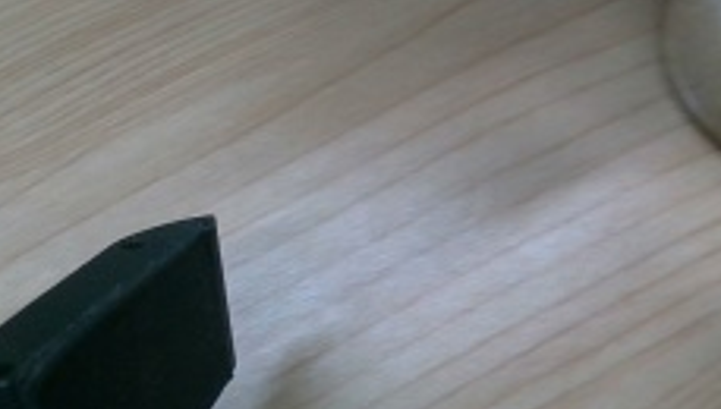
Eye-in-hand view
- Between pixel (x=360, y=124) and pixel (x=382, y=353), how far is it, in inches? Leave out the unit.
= 1.5
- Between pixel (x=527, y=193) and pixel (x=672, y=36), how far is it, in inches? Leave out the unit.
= 1.5
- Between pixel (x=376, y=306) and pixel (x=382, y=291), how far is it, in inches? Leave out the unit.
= 0.1
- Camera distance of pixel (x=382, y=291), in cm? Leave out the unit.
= 10.1
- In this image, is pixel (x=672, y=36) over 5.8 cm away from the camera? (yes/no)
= yes
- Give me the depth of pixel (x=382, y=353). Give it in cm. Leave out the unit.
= 9.7
